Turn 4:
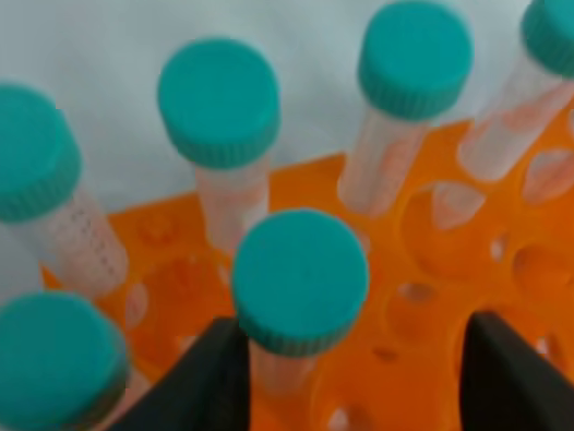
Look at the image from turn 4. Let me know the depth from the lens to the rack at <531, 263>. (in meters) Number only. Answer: 0.183
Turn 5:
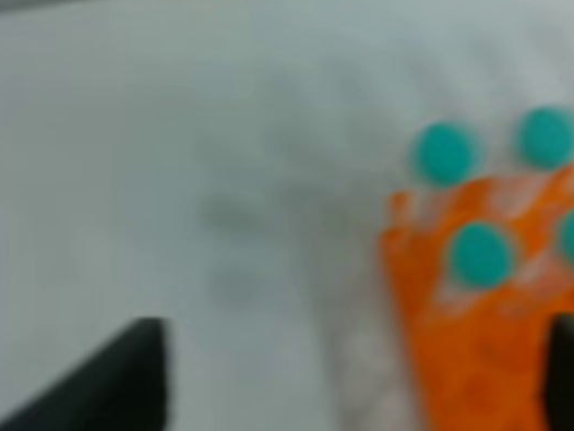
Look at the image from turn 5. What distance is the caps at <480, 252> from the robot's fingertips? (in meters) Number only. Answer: 0.086
